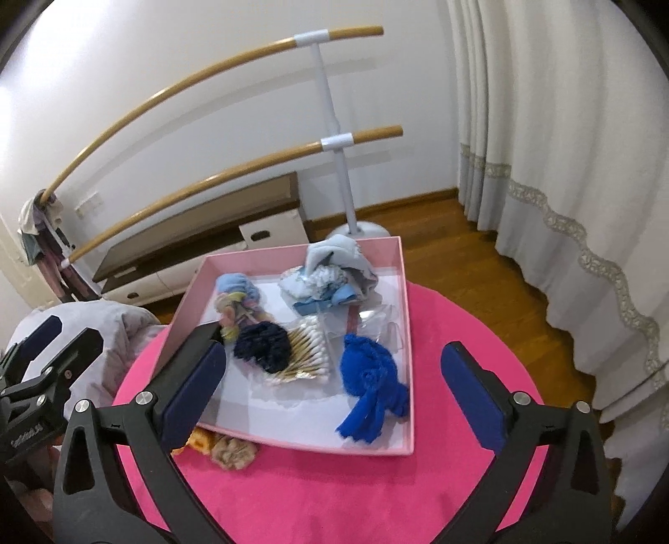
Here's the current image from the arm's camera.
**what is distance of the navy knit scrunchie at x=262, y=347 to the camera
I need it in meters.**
0.227 m.

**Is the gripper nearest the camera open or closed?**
The gripper is open, with its two jaws spread wide apart.

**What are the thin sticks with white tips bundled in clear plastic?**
Cotton swabs

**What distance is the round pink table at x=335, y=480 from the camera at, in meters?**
0.171 m.

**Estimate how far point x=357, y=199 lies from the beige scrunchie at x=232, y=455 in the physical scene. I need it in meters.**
1.479 m.

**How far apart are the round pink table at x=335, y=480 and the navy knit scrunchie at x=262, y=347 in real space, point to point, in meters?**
0.143 m.

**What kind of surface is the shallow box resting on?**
A round table with a bright pink cover

